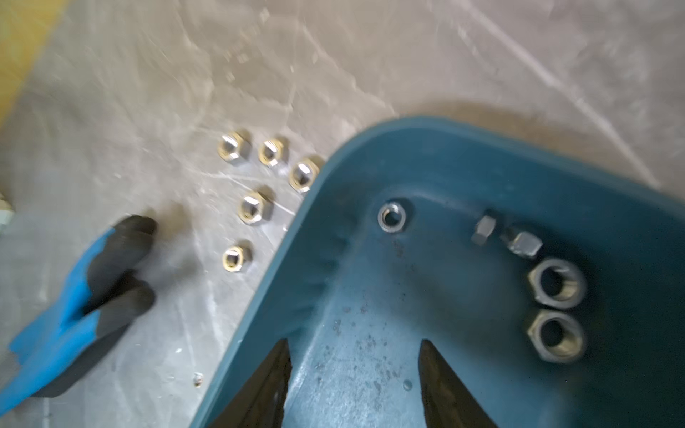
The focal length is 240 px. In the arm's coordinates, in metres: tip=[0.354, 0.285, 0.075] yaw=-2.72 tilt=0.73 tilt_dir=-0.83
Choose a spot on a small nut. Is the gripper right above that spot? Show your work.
Small nut: at (391, 217)
Where the gripper would land: (378, 321)
Gap right in the picture ≈ 0.011 m
Gap up in the picture ≈ 0.064 m
Picture right, in the arm's axes = (cos(yaw), sin(yaw)) = (cos(-2.72), sin(-2.72)) = (-0.912, -0.409)
Picture up, in the arm's axes = (-sin(yaw), cos(yaw)) = (0.409, -0.912)
Move = gap right × picture right + gap up × picture up = 0.011 × (-0.912, -0.409) + 0.064 × (0.409, -0.912) = (0.016, -0.063) m
Goal = tip + move = (0.354, 0.285) + (0.016, -0.063) = (0.370, 0.222) m
Length of the move = √(0.016² + (-0.063)²) = 0.065 m
Lined up (within 0.02 m)? 0.065 ≥ 0.02, so no
